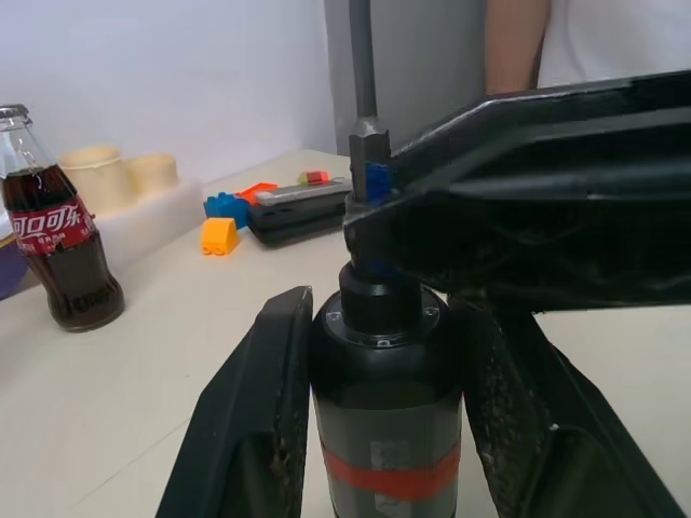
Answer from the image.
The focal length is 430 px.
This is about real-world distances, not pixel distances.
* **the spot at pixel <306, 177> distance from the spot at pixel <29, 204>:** 35.6 centimetres.
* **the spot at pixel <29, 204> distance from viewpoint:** 31.9 centimetres.
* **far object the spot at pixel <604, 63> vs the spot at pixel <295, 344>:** The spot at pixel <604, 63>.
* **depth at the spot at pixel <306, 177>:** 61.5 centimetres.
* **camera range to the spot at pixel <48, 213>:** 32.4 centimetres.
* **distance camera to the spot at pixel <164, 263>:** 46.8 centimetres.
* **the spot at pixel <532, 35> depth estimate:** 62.1 centimetres.
